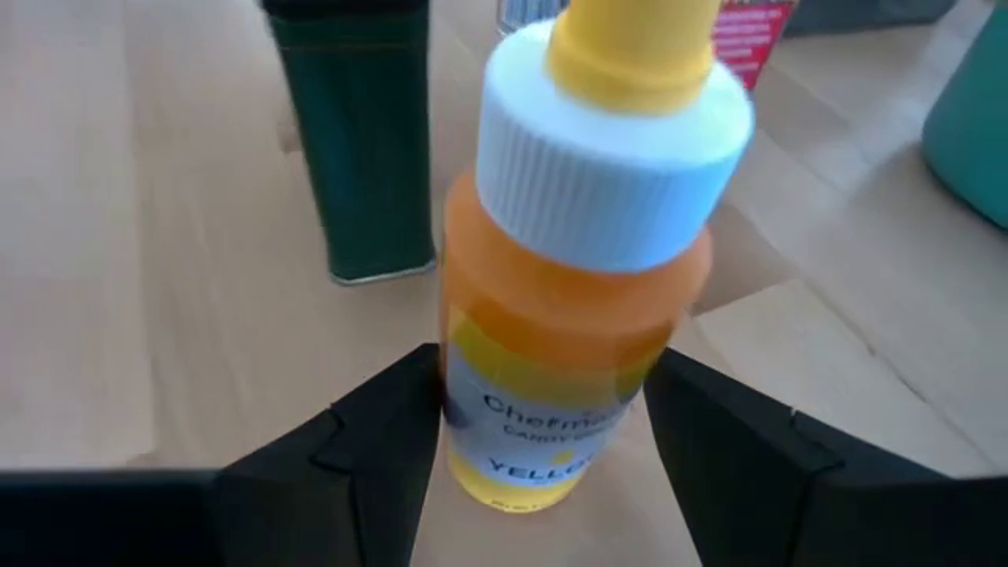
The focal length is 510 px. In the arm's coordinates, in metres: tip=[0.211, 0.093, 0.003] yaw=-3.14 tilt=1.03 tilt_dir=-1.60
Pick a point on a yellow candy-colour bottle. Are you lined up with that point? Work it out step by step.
Yellow candy-colour bottle: pixel (618, 117)
Going straight down, the gripper lands at: (537, 413)
Gap right in the picture ≈ -0.002 m
Gap up in the picture ≈ -0.008 m (measured in the arm's xy plane; from this camera angle, the point appears above the landing spot)
Picture right, in the arm's axes = (cos(yaw), sin(yaw)) = (cos(-3.14), sin(-3.14)) = (-1.000, -0.002)
Picture up, in the arm's axes = (-sin(yaw), cos(yaw)) = (0.002, -1.000)
Move = gap right · picture right + gap up · picture up = -0.002 · (-1.000, -0.002) + (-0.008) · (0.002, -1.000) = (0.002, 0.008) m
Goal = tip + move = (0.211, 0.093) + (0.002, 0.008) = (0.213, 0.101) m
Distance to move = √(0.002² + 0.008²) = 0.008 m
Lined up (within 0.02 m)? 0.008 < 0.02, so yes
